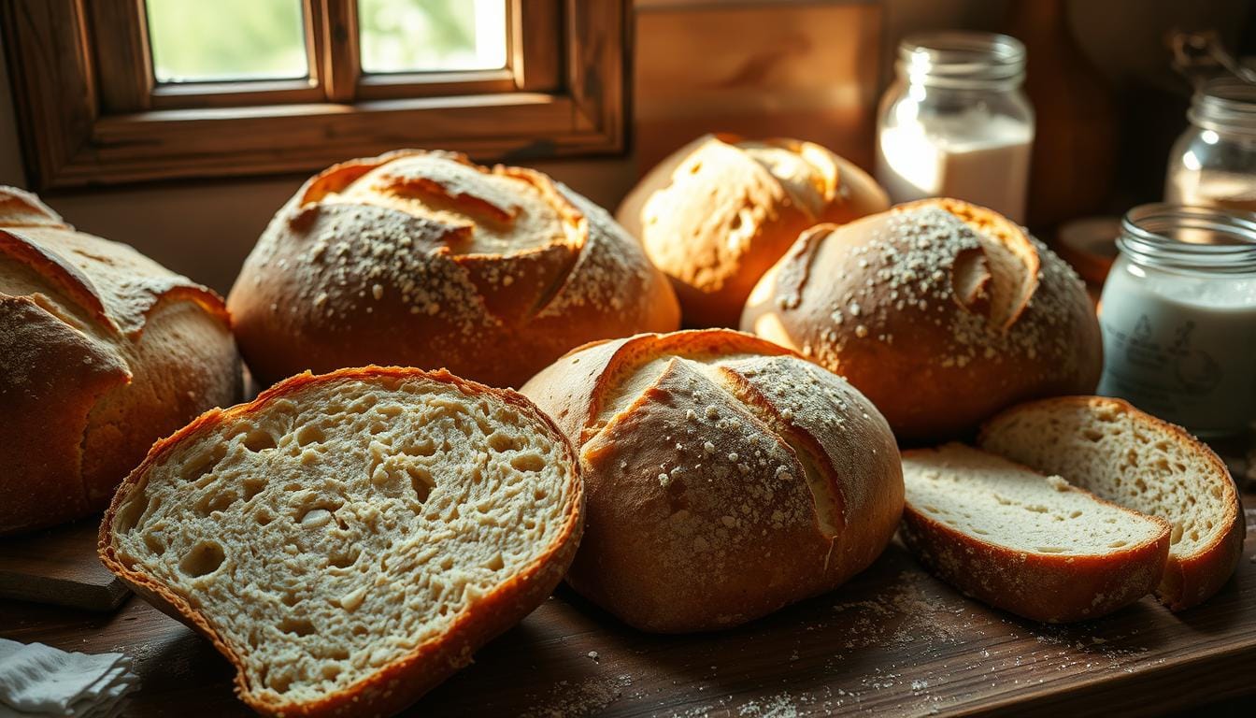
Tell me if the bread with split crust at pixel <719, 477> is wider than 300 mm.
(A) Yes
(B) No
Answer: B
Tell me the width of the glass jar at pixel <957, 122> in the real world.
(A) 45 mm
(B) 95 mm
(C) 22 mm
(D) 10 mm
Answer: B
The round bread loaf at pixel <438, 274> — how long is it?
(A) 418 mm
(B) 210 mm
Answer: B
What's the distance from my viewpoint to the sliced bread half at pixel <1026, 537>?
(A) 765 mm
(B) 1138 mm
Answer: A
